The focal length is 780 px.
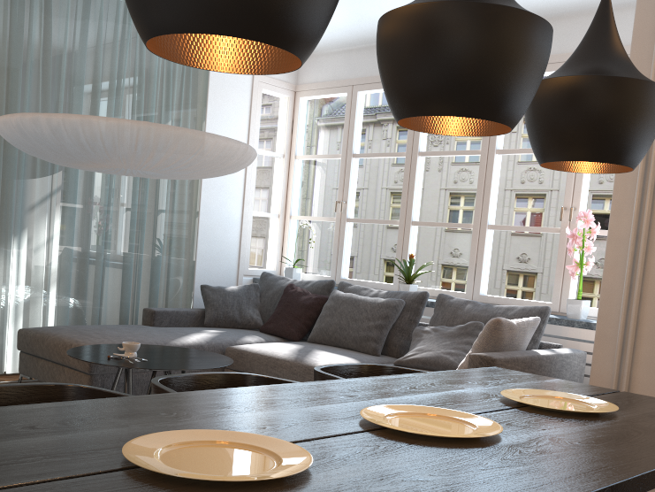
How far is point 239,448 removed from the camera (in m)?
1.54

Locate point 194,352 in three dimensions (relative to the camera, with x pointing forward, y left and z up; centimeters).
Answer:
(428, 74, -59)

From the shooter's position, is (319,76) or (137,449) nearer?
(137,449)

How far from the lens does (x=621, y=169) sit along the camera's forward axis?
97.5 inches

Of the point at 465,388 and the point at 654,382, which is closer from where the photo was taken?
the point at 465,388

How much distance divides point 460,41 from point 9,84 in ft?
14.2

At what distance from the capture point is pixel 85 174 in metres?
5.71

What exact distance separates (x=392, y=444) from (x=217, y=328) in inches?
170

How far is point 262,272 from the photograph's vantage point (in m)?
6.43

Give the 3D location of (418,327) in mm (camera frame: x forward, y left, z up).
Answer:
(5020, -588, -528)

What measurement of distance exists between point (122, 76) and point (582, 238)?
11.4ft

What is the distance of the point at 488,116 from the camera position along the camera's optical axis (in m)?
1.79

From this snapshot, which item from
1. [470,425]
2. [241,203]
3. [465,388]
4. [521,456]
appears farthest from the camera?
[241,203]

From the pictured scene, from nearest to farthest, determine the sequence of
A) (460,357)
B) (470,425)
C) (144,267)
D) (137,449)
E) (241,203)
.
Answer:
(137,449), (470,425), (460,357), (144,267), (241,203)

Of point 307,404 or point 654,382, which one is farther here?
point 654,382

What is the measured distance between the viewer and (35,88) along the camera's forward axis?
5426 millimetres

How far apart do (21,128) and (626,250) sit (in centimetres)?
313

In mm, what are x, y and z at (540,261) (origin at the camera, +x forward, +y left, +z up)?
(61632, -16732, -1244)

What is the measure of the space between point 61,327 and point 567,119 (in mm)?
3909

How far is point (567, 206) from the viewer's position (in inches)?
206

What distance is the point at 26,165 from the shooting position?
5.39 meters

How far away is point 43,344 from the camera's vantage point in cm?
490

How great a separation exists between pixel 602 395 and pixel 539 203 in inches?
2429
